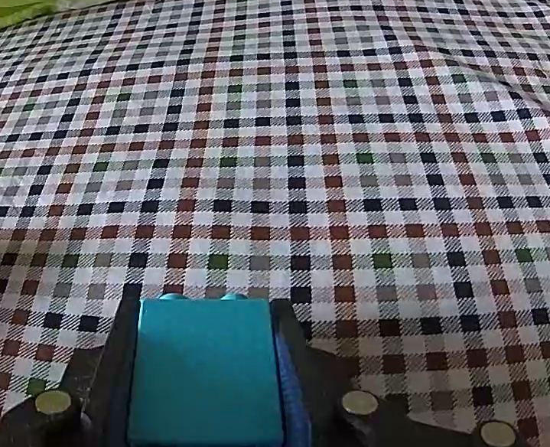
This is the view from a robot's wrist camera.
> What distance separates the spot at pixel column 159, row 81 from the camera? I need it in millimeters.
~221 millimeters
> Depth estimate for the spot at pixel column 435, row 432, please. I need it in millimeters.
~78 millimeters
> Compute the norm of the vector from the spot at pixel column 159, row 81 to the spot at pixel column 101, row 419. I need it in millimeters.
~184 millimeters
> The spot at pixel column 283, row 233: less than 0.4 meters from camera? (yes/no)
yes
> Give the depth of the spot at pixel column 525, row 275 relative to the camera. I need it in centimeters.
~14.7 centimeters
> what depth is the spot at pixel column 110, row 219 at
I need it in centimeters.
~16.8 centimeters
